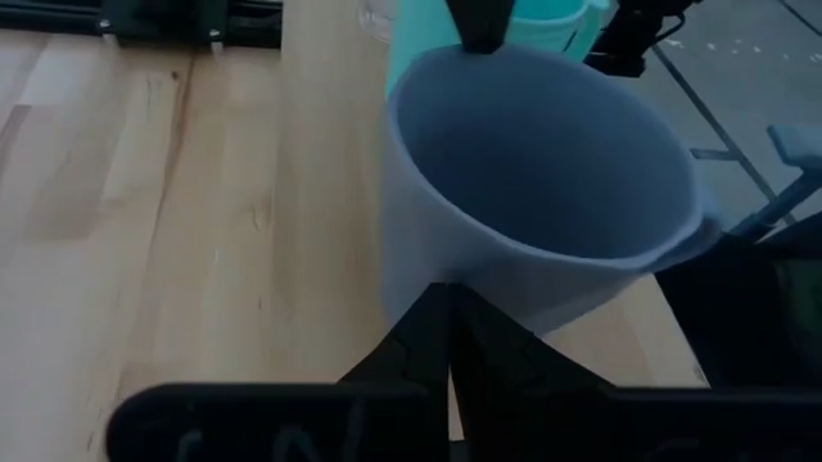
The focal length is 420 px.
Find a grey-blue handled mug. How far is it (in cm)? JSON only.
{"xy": [546, 204], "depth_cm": 15.9}
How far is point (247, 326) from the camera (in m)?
0.316
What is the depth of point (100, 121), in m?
0.397
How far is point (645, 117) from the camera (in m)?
0.131
